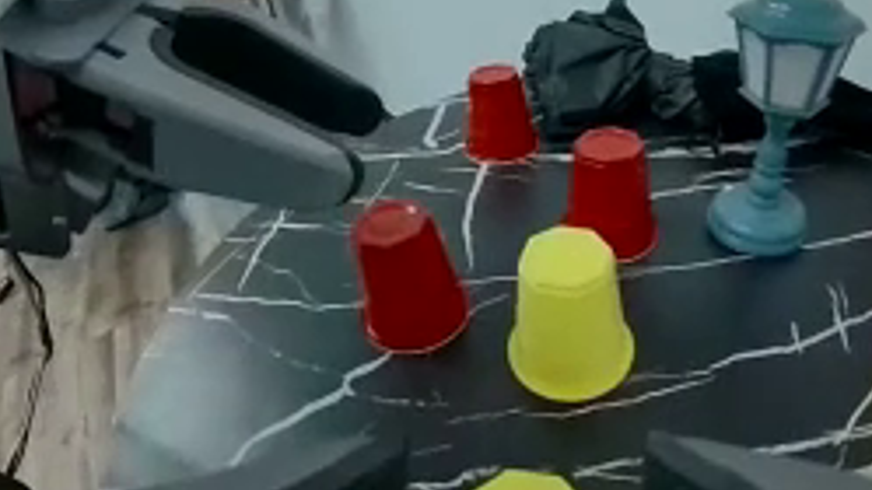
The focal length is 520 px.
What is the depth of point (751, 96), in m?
0.320
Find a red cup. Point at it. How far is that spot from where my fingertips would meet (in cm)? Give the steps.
Where the fingertips would meet: at (480, 428), depth ≈ 10.7 cm
Red cup: at (414, 295), depth ≈ 30.8 cm
Ahead = object depth - fingertip depth = 30.8 - 10.7 = 20.1 cm
Right of the fingertips ≈ -5.2 cm
Down from the fingertips ≈ 1.6 cm
Straight-line distance = sqrt(ahead^2 + right^2 + down^2) = sqrt(20.1^2 + (-5.2)^2 + 1.6^2) = 20.8 cm
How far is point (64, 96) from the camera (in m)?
0.146
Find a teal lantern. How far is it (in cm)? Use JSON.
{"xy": [793, 26], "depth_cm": 27.1}
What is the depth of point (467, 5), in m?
1.279
